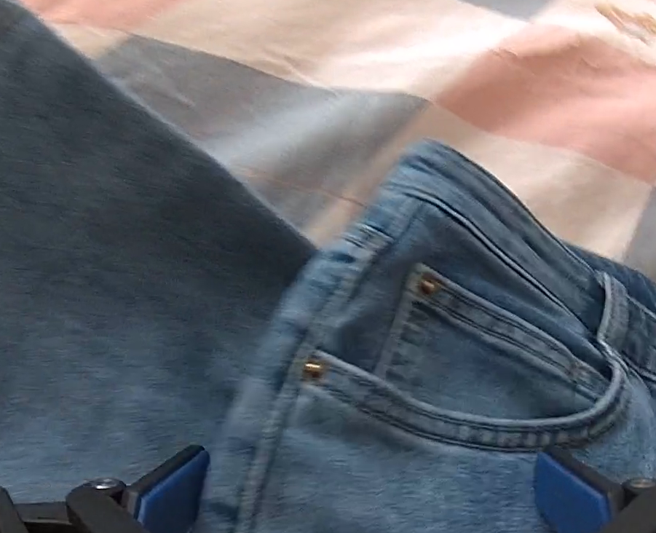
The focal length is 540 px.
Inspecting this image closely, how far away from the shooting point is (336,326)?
152mm

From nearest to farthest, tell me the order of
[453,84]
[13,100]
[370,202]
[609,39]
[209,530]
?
1. [209,530]
2. [13,100]
3. [370,202]
4. [453,84]
5. [609,39]

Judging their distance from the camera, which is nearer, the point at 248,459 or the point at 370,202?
the point at 248,459

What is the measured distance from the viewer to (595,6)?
1.085ft

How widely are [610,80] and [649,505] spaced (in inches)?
10.93

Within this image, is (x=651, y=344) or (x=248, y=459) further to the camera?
(x=651, y=344)

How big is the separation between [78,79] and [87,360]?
0.089m

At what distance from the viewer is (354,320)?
15.4 centimetres

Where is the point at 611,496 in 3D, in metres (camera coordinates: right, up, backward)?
(0.059, -0.047, -0.095)

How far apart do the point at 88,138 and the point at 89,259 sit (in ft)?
0.126

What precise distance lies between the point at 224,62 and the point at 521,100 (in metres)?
0.139

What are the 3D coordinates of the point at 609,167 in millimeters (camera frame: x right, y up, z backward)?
(136, 52, -236)

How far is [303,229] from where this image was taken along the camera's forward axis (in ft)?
0.590

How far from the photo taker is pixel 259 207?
17.0cm

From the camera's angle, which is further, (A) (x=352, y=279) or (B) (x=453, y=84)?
(B) (x=453, y=84)

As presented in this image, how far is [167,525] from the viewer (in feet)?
0.351

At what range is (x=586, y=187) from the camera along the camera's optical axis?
22.3 cm

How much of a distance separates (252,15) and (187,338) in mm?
148

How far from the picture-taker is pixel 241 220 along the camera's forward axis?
16.8 cm

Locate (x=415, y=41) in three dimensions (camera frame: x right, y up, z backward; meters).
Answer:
(0.040, 0.109, -0.242)

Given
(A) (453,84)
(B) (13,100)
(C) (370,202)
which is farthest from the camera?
(A) (453,84)

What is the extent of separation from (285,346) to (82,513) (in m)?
0.081

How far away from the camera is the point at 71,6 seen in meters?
0.201
